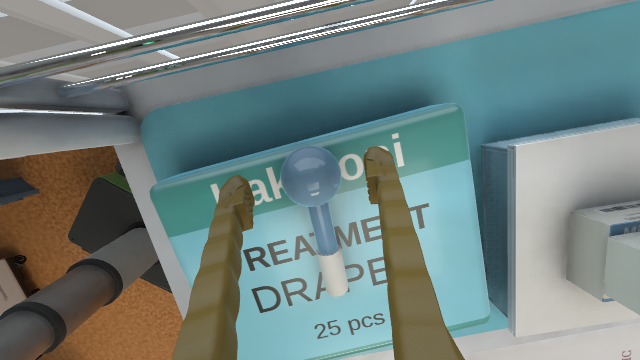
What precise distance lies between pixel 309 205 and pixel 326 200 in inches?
0.53

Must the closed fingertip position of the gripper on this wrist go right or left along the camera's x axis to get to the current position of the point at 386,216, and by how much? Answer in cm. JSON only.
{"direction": "right", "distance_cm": 3.5}

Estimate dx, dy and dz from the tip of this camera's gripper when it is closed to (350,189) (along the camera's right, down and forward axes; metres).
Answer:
(0.036, 0.010, 0.055)

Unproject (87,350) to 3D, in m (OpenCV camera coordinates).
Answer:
(-1.338, 0.981, 1.432)

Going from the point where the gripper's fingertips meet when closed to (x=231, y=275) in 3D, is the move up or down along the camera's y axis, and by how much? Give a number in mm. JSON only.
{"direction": "down", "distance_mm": 36}

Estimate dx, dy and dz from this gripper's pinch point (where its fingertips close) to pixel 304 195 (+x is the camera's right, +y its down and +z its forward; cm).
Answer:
(-0.3, 1.3, 0.6)

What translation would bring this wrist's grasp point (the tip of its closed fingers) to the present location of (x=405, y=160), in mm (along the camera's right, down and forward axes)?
(85, -16, 49)

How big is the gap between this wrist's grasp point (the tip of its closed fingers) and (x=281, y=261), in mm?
111

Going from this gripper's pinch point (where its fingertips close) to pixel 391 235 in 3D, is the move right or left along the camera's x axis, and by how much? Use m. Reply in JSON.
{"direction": "right", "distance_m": 0.034}

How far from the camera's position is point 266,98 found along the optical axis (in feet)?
0.872

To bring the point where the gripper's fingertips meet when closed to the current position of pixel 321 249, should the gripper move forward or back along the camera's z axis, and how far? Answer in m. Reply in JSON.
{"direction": "forward", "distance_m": 0.043}

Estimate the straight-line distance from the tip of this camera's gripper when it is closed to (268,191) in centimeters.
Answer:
6.7

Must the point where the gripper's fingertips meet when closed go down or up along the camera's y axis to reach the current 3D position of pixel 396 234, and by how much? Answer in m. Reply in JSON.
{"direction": "down", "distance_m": 0.021}

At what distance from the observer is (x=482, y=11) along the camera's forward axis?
0.253 m

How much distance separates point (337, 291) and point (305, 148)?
0.134 metres

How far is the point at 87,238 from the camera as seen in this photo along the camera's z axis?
3.334ft

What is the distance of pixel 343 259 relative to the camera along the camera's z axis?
0.244 m

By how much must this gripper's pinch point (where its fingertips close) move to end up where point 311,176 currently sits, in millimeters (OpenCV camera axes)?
(3, -1, 1)

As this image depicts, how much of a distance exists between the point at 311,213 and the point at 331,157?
0.050 m

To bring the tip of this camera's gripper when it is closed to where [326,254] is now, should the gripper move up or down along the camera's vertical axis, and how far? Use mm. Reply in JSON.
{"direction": "down", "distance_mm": 66}
